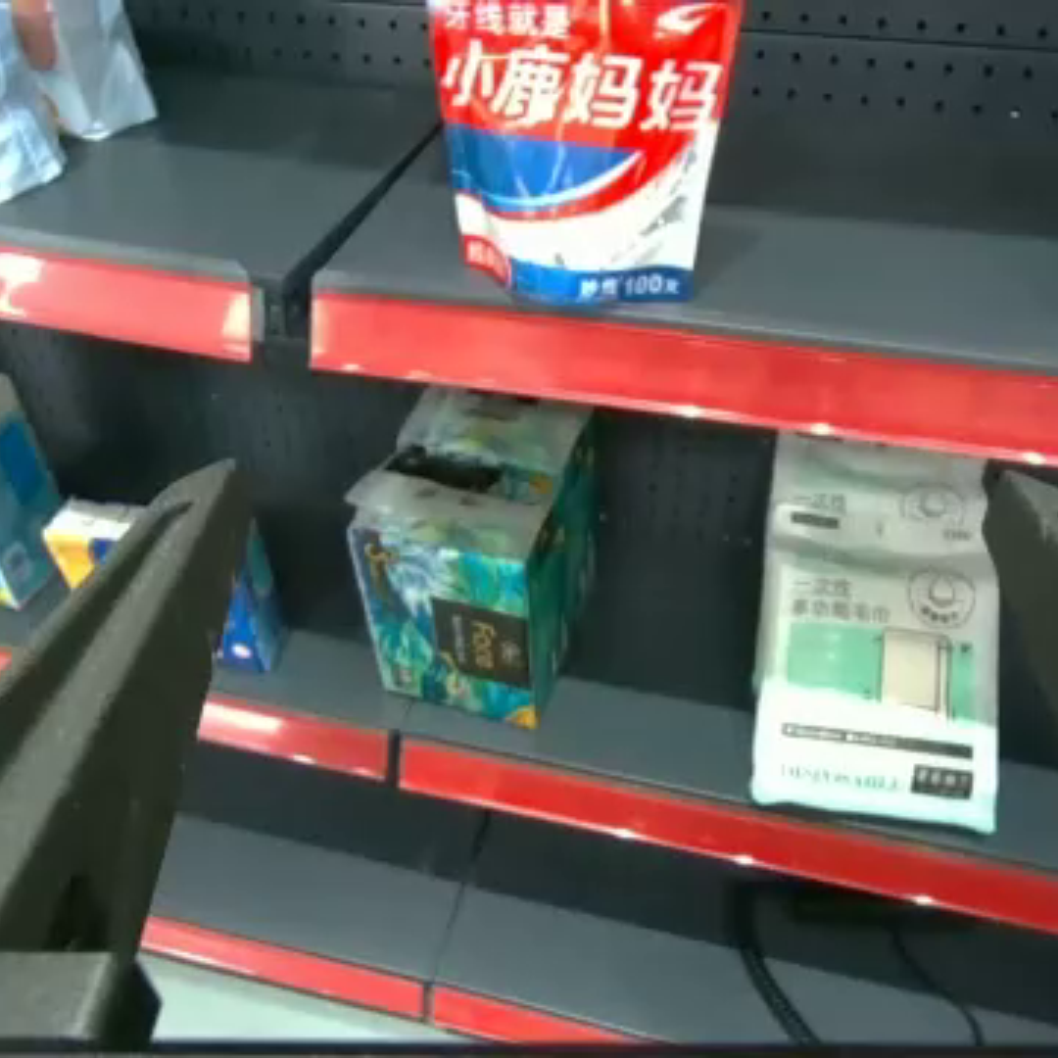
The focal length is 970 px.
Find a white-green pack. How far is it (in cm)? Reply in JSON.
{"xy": [877, 650], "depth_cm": 69.6}
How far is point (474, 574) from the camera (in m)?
0.635
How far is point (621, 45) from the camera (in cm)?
40.6
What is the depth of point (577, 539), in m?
0.747
